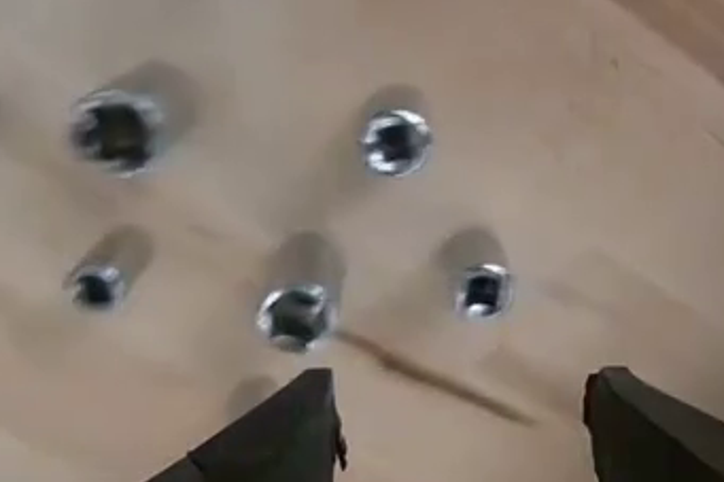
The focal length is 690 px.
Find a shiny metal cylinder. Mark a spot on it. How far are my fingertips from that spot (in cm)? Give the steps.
Where the fingertips would meet: pixel (470, 394), depth ~ 10.9 cm
Shiny metal cylinder: pixel (472, 257), depth ~ 16.5 cm
Forward = object depth - fingertip depth = 16.5 - 10.9 = 5.6 cm
Right of the fingertips ~ 0.6 cm
Down from the fingertips ~ -2.3 cm
Total distance = sqrt(forward**2 + right**2 + down**2) = sqrt(5.6**2 + 0.6**2 + (-2.3)**2) = 6.1 cm
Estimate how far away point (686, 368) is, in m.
0.179
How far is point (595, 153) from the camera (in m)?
0.153
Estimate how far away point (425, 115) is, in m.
0.150
